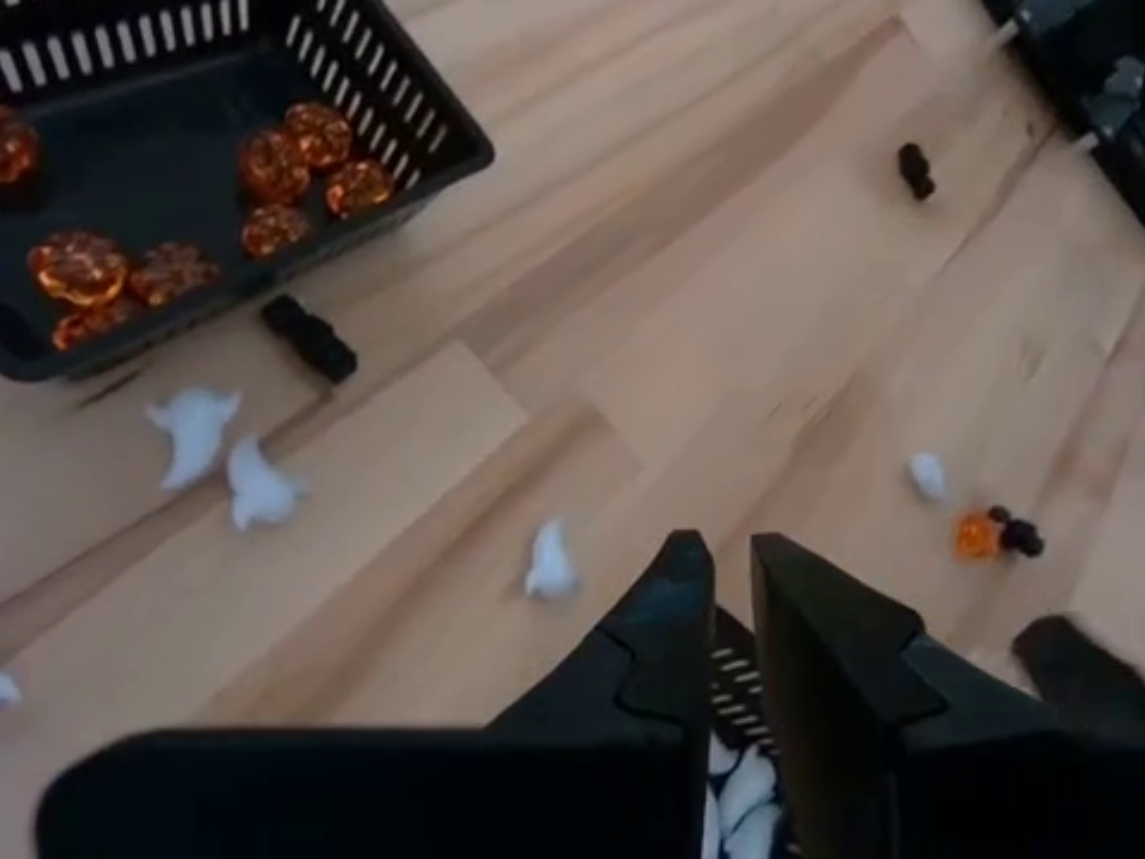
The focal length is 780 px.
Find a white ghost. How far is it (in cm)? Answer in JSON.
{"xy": [199, 413], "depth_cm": 23.7}
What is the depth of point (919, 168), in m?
0.479
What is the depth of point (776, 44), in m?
0.457
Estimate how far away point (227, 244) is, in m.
0.263
